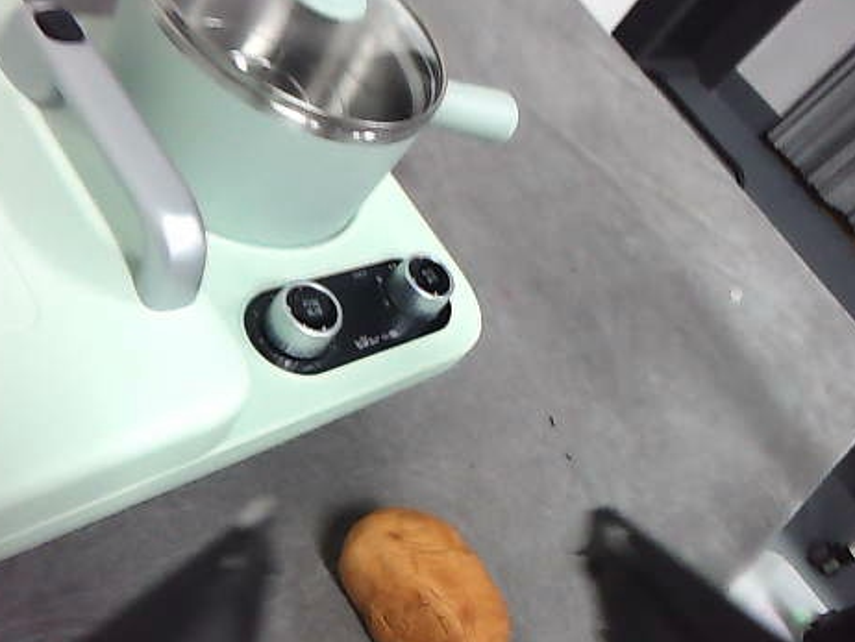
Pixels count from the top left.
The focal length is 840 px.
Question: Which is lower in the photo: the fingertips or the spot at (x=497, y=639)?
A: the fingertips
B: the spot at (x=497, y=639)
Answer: B

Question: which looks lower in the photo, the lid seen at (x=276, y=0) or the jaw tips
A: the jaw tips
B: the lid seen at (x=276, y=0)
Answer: A

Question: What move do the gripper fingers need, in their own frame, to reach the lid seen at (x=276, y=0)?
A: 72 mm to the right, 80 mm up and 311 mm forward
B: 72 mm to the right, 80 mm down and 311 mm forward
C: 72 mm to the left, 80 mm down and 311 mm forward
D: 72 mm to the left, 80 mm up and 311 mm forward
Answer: D

